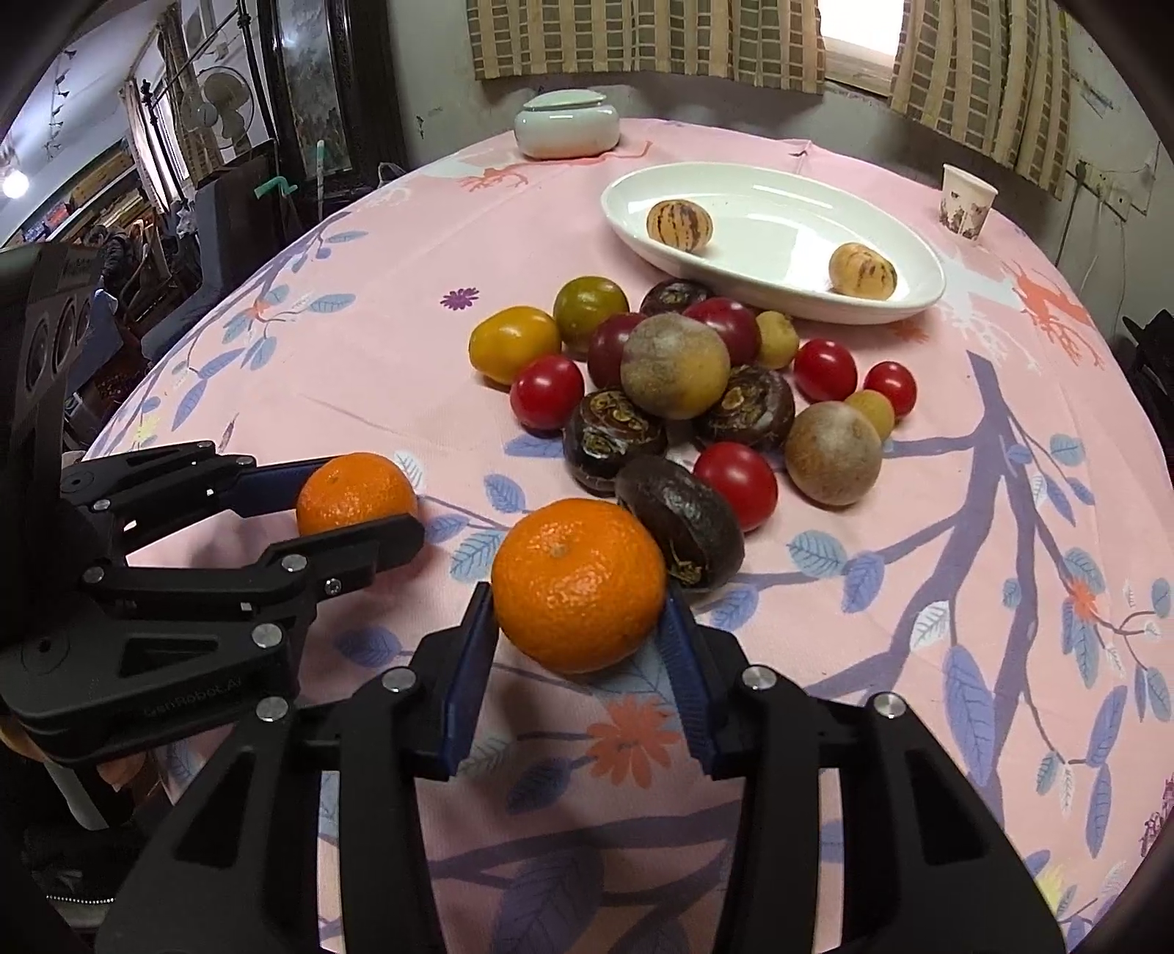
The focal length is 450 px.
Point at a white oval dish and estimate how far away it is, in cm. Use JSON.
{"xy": [771, 221], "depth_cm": 30.6}
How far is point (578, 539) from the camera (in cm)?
10.6
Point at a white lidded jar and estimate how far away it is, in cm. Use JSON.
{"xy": [567, 125], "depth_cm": 42.4}
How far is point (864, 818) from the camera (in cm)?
4.6
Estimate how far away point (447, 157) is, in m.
0.501
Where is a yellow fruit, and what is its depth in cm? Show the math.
Position in the image: (514, 343)
Endpoints: (474, 368), (551, 315)
Size in pixels = √((551 − 474)² + (368 − 315)²) = 93 px
Actual size ≈ 4.2 cm
Depth = focal length × actual size / size in pixels = 450 × 4.2 / 93 = 20.3 cm
